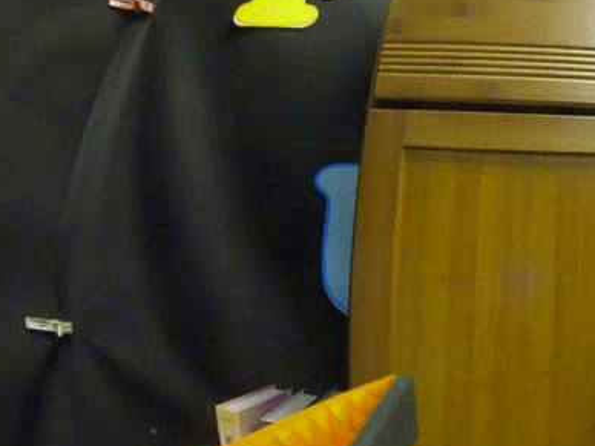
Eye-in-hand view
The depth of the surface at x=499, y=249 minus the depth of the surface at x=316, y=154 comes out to -536 mm.
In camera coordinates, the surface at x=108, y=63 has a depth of 951 mm.
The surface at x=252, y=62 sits 934 mm from the camera.
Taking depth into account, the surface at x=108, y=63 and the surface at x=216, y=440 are 853 mm apart.
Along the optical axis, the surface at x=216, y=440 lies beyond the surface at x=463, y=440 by 555 mm.
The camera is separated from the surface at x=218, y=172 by 927 mm.
